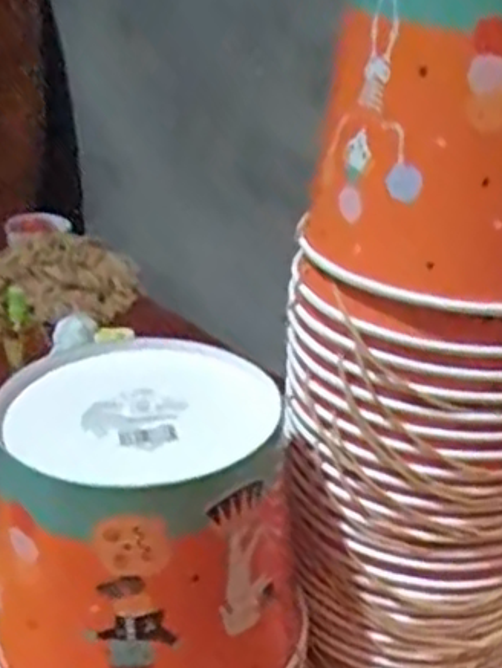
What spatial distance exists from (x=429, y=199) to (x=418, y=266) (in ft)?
0.096

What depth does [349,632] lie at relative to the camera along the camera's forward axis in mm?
480

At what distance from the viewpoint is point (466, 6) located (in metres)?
0.354

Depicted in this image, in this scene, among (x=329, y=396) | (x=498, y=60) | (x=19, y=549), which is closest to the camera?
(x=498, y=60)

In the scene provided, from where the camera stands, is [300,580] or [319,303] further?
[300,580]

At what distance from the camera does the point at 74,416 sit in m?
0.421

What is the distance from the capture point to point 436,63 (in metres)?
0.365

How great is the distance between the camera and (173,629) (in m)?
0.385

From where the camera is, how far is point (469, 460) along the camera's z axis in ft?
1.379

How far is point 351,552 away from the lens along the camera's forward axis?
1.502 feet

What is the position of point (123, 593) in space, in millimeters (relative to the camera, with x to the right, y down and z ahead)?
(-55, 111, 377)

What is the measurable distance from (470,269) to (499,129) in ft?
0.192

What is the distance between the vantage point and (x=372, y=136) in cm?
38.5

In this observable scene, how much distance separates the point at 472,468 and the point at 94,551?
18.1cm

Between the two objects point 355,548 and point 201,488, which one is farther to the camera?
point 355,548

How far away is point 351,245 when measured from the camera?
1.331ft

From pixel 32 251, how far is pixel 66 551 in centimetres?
103.8

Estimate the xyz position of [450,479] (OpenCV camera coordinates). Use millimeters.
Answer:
(97, 71, 424)

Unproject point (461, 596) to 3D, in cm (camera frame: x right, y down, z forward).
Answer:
(11.0, 13.8, 45.1)

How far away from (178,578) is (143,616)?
0.081 ft

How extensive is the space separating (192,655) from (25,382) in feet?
0.504

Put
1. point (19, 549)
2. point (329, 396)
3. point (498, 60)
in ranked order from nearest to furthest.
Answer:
point (498, 60) < point (19, 549) < point (329, 396)
